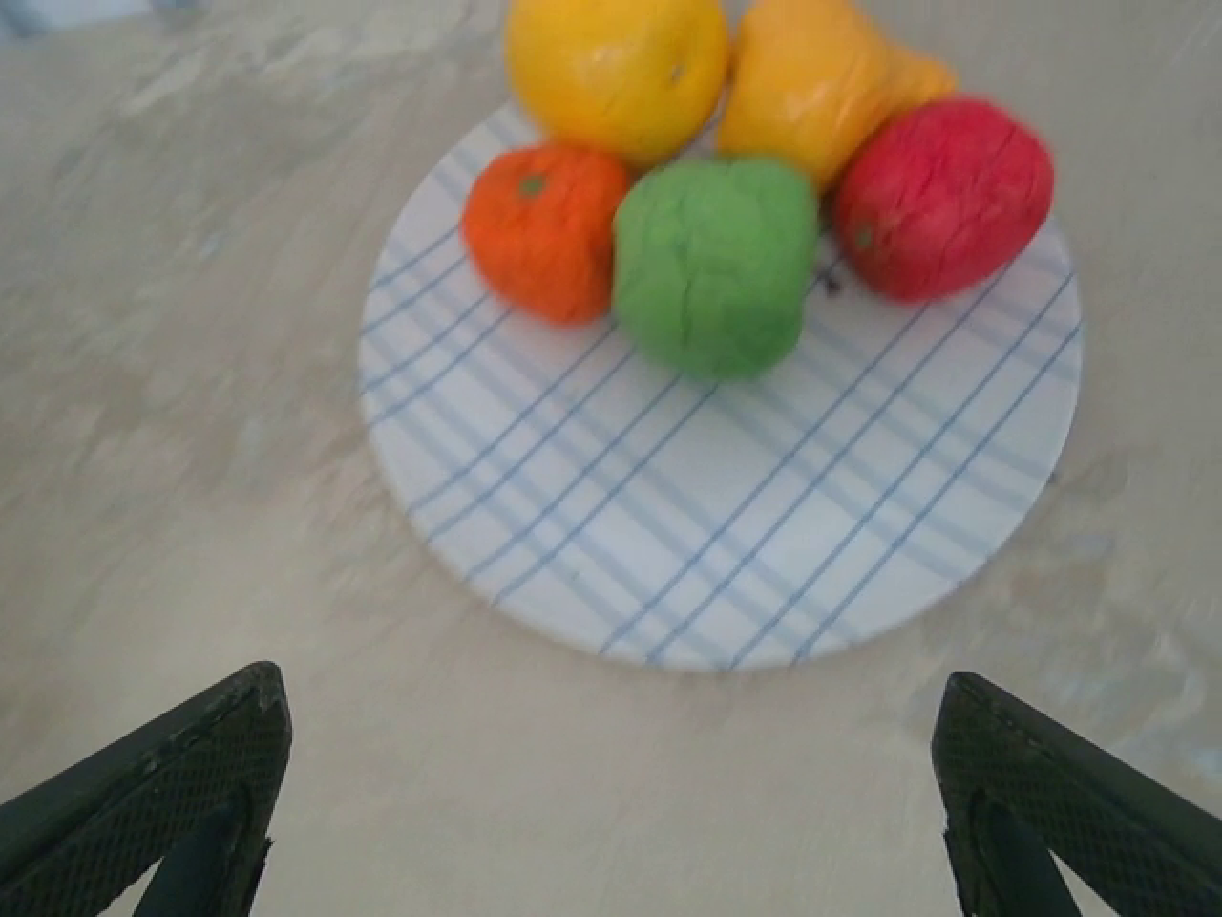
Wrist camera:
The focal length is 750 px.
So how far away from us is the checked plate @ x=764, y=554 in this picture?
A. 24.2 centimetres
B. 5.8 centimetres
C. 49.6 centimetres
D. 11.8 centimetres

A

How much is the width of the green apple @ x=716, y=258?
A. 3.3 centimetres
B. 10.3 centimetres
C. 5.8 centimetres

C

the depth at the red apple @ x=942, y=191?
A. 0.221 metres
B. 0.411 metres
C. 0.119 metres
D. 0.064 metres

A

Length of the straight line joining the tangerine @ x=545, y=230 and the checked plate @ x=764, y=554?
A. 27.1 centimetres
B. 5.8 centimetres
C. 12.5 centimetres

C

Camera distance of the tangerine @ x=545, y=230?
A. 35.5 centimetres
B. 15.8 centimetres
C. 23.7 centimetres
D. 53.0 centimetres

C

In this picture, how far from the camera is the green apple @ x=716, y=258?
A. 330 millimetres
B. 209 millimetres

B

